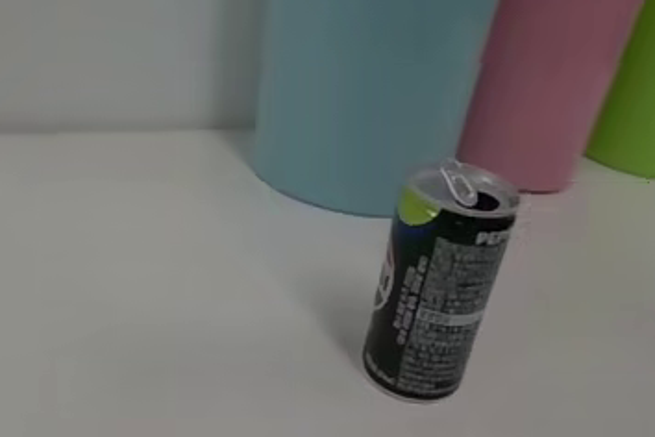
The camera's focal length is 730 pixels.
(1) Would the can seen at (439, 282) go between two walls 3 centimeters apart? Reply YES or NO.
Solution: NO
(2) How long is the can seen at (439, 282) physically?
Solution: About 11.2 centimeters, I think.
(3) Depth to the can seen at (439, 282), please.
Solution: I'd estimate 31.4 centimeters.
